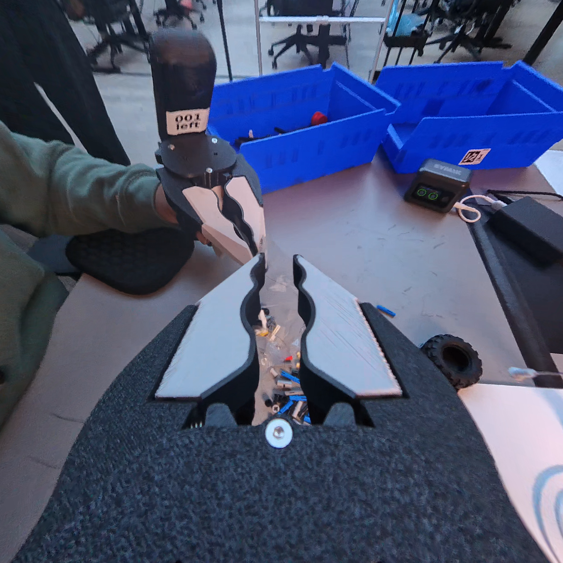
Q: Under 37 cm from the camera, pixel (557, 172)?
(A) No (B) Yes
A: (A)
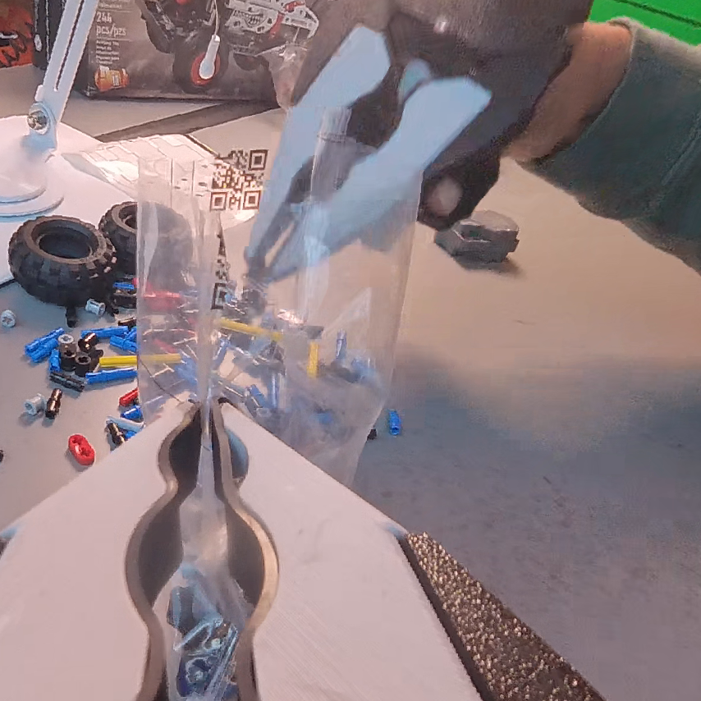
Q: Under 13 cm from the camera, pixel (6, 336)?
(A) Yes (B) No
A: (B)
